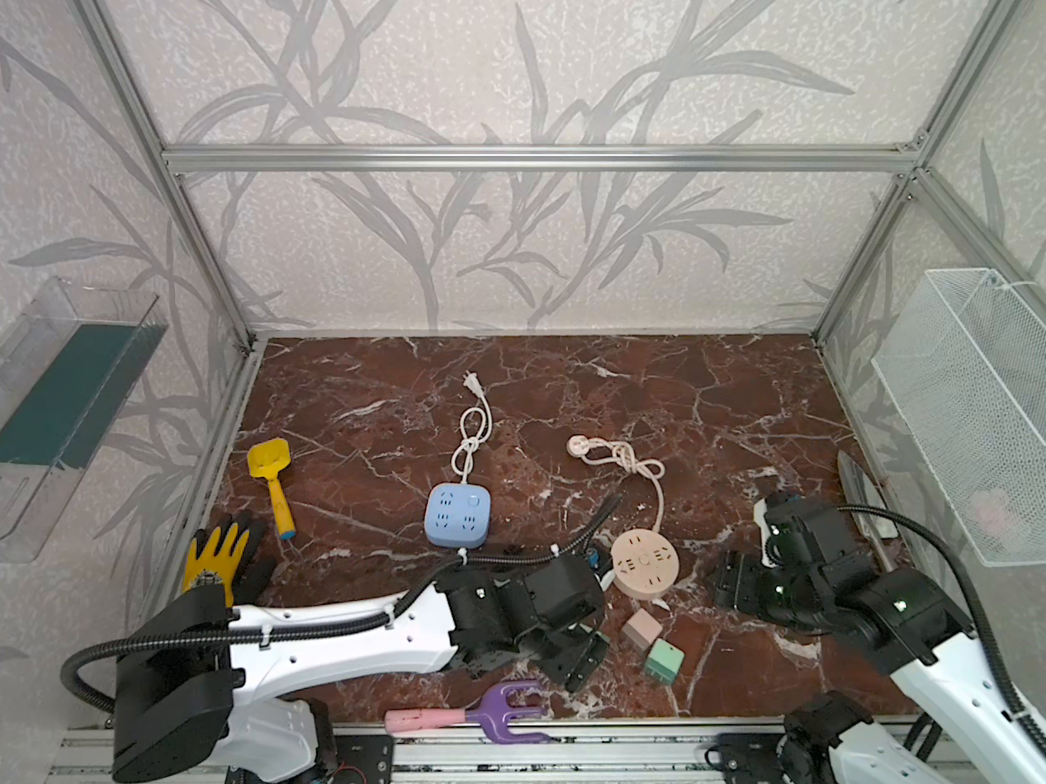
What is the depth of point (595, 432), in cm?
109.0
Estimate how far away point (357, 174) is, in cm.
101.4
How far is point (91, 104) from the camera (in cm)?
83.5
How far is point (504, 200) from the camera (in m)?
1.053
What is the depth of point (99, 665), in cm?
84.6
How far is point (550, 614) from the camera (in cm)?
58.7
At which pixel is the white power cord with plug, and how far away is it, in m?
(475, 422), 1.096 m
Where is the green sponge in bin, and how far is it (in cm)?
(76, 400), 65.2 cm
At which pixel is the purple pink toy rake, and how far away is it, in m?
(494, 712), 0.782 m
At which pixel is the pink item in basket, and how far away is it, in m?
(987, 507), 0.761 m
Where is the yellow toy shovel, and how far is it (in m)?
(267, 459), 1.028 m
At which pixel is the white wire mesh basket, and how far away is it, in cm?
(1020, 479), 78.2 cm
